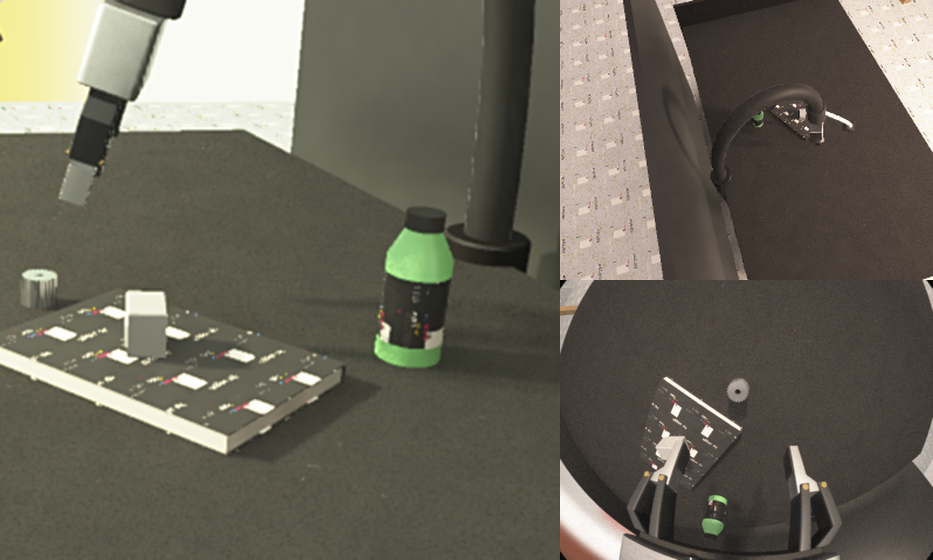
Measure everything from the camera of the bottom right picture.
**Question:** Please tell me the depth of the block as seen from the camera. In centimeters, please.
**Answer:** 19.6 centimetres

**Question:** In gripper-forward terms, how far away is the gear from the tips in centimeters?
**Answer:** 8.2 centimetres

**Question:** State the lateral offset of the block with respect to the gripper tips. In centimeters, please.
**Answer:** 11.4 centimetres left

**Question:** How far past the fingertips, in the pointing direction, is the book in centimeters?
**Answer:** 7.6 centimetres

**Question:** Is the gripper lined up with the book to within 4 centimetres? True or false?
**Answer:** False

